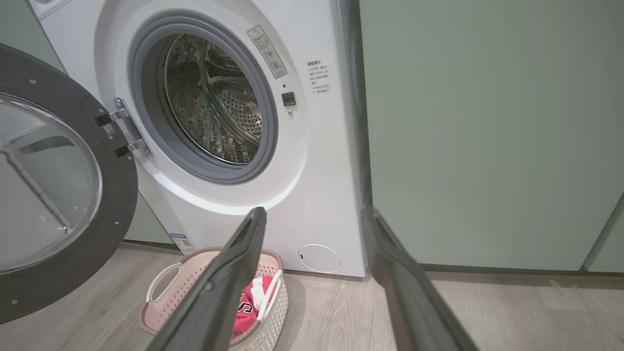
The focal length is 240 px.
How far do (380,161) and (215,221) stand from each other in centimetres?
46.5

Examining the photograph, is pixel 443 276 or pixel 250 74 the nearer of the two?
pixel 250 74

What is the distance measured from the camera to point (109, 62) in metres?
0.480

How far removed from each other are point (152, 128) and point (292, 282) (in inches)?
21.10

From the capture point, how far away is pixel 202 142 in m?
0.670

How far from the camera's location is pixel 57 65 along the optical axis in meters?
0.505

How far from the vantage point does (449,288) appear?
0.594 meters

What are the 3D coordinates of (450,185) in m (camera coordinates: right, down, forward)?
(0.252, -0.019, 0.438)

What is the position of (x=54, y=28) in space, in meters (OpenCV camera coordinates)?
(-0.535, -0.348, 0.453)

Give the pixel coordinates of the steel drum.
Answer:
[214,102]

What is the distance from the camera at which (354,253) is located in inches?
23.13

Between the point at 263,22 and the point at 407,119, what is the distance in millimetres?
274

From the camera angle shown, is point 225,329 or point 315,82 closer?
point 225,329

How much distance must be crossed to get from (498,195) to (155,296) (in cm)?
75.1

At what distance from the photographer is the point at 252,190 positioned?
577 millimetres

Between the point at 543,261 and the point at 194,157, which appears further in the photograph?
the point at 194,157

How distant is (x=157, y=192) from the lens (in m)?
0.655

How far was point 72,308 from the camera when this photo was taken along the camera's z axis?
2.513 feet
